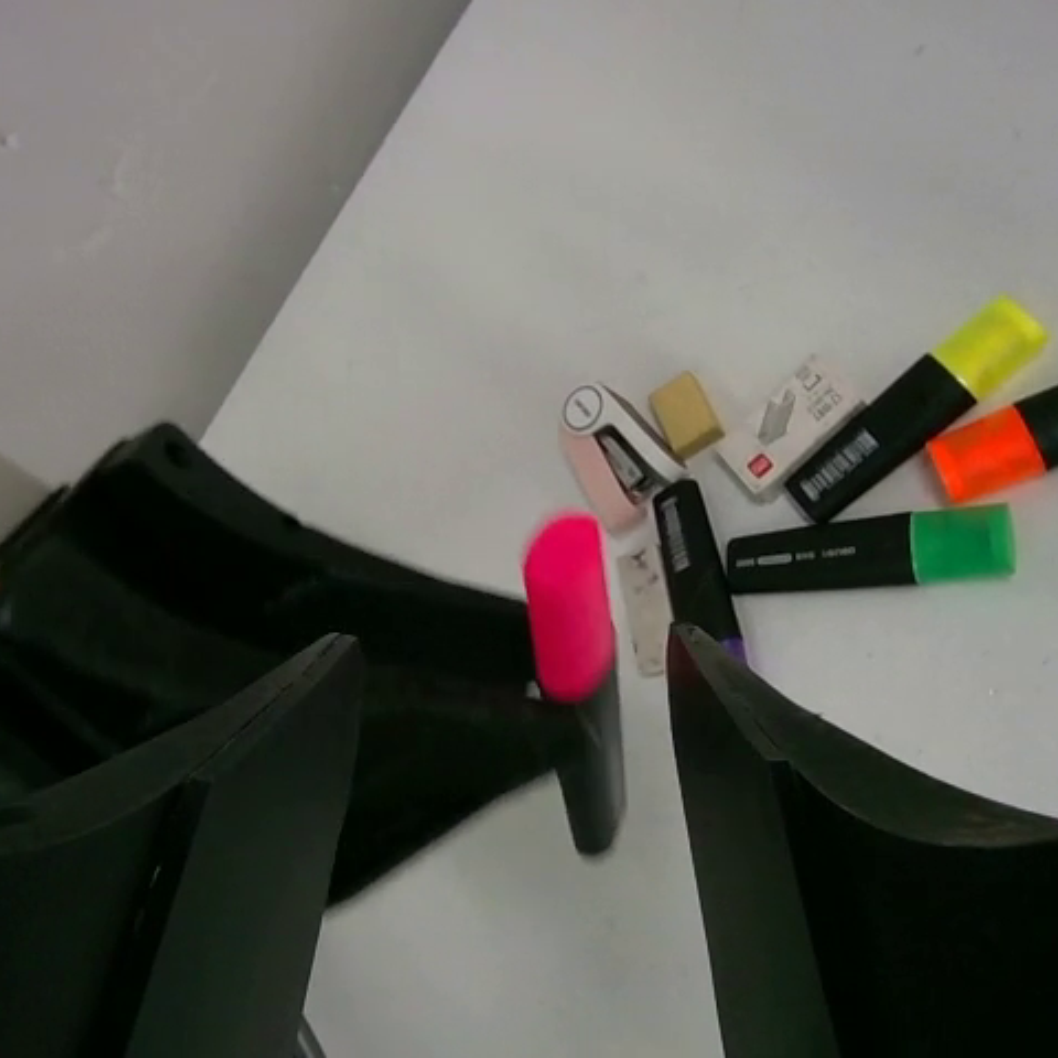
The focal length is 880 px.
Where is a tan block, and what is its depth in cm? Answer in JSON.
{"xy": [686, 413], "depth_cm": 37.8}
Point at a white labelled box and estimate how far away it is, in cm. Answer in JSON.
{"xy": [787, 424], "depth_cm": 34.8}
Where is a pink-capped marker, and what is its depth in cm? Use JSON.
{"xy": [569, 618], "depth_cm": 18.1}
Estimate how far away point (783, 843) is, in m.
0.078
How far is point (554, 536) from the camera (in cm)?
18.6
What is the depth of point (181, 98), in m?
0.543
